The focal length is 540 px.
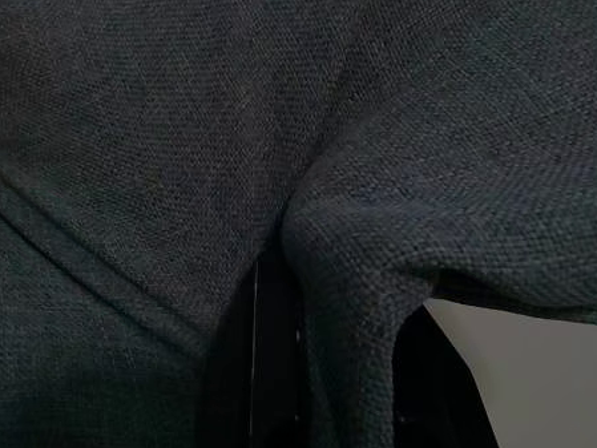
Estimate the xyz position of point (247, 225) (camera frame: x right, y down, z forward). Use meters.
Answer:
(-0.009, 0.000, 0.093)

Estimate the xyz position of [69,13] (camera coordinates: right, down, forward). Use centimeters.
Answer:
(-4.1, -3.8, 9.4)

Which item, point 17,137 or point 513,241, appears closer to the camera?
point 513,241

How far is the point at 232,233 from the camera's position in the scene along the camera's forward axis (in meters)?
0.093

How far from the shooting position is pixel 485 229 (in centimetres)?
6.7

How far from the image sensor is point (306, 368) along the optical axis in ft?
0.241

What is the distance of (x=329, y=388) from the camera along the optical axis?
0.072 meters

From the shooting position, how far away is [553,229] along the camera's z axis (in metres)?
0.066

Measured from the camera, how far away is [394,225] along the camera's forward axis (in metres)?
0.068

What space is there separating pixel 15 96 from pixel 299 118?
0.170ft

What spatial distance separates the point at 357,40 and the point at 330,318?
0.048 metres

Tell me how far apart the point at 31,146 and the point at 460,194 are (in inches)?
2.94

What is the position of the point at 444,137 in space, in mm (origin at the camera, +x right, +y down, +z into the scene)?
(21, -13, 80)

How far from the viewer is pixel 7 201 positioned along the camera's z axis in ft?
0.325

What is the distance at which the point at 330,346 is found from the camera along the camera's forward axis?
71mm

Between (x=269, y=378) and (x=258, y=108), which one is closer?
(x=269, y=378)

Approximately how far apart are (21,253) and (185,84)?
1.70 inches

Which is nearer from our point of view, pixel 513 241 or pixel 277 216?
pixel 513 241

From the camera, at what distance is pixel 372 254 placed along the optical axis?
0.067 meters

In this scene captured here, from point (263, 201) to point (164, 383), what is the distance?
3.5 cm
